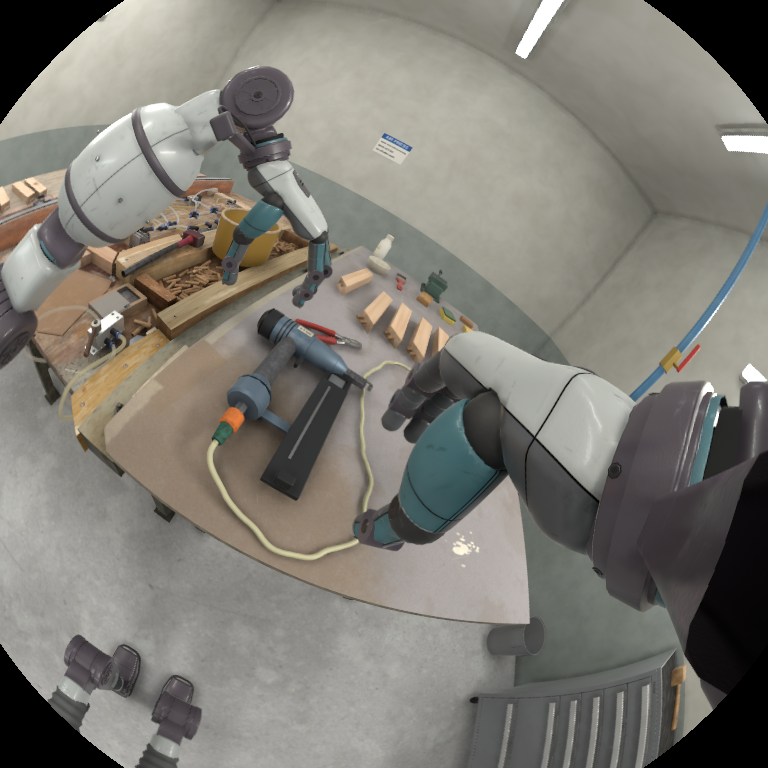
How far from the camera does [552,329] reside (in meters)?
2.566

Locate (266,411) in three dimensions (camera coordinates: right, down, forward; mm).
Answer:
(-175, 41, 391)

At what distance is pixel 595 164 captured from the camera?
4.898 feet

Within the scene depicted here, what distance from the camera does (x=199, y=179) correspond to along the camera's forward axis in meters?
0.915

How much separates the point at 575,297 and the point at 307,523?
120.59 inches

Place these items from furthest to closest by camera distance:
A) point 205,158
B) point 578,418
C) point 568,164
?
1. point 205,158
2. point 568,164
3. point 578,418

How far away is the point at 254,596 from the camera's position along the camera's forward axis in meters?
0.762

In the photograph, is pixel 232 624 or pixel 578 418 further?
pixel 232 624

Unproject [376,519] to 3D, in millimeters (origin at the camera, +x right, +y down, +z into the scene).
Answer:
(-4, 75, 142)

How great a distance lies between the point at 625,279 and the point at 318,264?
9.496ft

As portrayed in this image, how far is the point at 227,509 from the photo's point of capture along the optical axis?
285 millimetres

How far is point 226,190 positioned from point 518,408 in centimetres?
180.7

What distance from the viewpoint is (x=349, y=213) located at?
229.3 centimetres

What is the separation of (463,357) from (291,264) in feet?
2.901

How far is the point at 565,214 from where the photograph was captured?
1.887 m

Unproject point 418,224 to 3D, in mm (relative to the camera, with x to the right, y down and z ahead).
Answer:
(317, -1464, 2266)

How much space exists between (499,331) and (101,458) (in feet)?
9.902

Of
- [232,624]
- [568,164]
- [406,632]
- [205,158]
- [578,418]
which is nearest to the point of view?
[578,418]

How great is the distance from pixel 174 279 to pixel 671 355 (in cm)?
122.2

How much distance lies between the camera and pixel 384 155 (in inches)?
75.67

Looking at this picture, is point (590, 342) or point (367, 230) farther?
point (367, 230)

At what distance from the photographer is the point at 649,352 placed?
53.04 inches

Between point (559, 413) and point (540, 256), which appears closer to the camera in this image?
point (559, 413)
